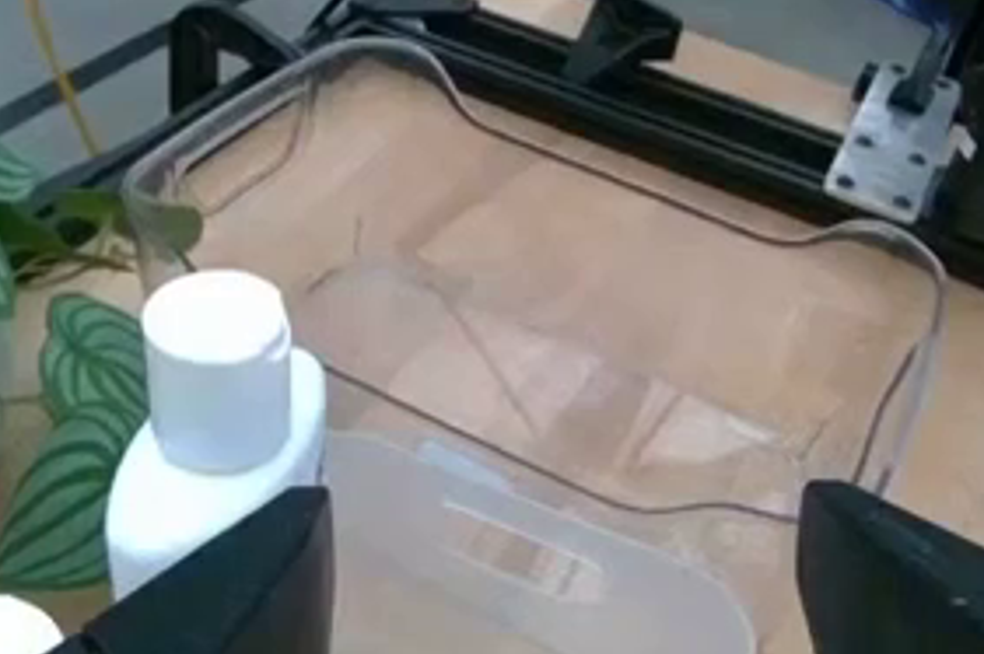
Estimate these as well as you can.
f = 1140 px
When a scanner sweeps this picture from top to bottom, does it reach the white cap at (215, 316) earlier than the white squeeze bottle at (222, 452)?
yes

Stitching this image onto the left end of a panorama, would the white squeeze bottle at (222, 452) sit nearer the stitch line than the far edge?
no

Turn the image a quarter turn counterclockwise. Which of the white squeeze bottle at (222, 452) or the white cap at (215, 316) would then be further right?
the white squeeze bottle

